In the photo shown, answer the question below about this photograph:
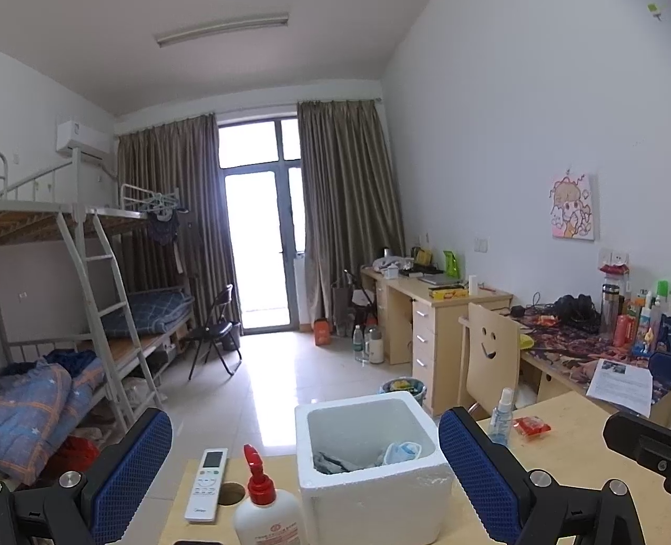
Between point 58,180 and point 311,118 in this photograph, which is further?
point 311,118

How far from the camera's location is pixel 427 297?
190.4 cm

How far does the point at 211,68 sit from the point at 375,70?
6.195ft

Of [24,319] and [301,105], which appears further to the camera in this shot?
[301,105]

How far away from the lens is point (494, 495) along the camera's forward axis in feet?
0.214

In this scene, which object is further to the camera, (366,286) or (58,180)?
(366,286)

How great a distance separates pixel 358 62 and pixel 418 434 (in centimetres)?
388.5

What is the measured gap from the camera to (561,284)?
1358 mm

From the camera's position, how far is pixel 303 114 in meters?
3.522

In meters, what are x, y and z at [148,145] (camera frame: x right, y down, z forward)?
(-2.209, -1.645, 3.273)

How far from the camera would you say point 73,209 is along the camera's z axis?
1308 millimetres

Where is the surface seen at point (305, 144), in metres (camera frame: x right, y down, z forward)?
(-0.320, -1.501, 3.557)

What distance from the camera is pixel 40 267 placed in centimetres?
188.3

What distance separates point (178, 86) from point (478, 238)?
3489 mm

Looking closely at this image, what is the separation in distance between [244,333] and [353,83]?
344.7 cm

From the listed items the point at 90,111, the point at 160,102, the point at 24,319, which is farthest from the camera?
the point at 160,102

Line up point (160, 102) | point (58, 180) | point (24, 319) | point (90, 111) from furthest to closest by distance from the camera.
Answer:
point (160, 102) > point (90, 111) > point (58, 180) > point (24, 319)

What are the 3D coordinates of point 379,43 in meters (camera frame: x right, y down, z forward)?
(0.523, -2.447, 2.786)

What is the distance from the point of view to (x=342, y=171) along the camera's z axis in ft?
11.943

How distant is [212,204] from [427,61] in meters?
2.731

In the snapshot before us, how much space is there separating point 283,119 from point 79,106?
2461 mm

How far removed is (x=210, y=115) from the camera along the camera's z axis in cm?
336.7

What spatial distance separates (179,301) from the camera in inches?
122.24
